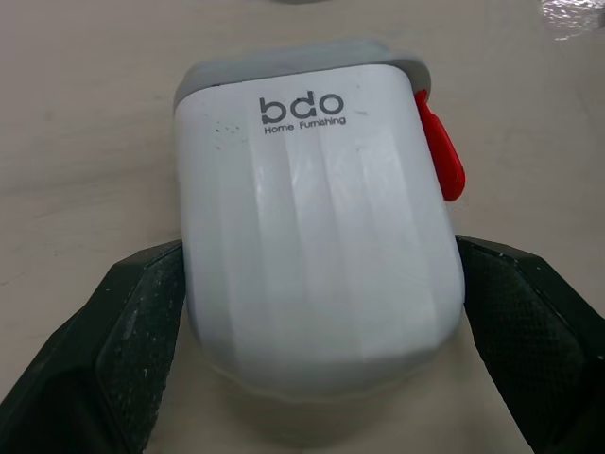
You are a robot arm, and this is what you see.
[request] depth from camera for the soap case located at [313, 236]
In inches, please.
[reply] 3.0 in.
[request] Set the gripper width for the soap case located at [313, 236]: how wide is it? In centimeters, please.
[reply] 5.8 cm.
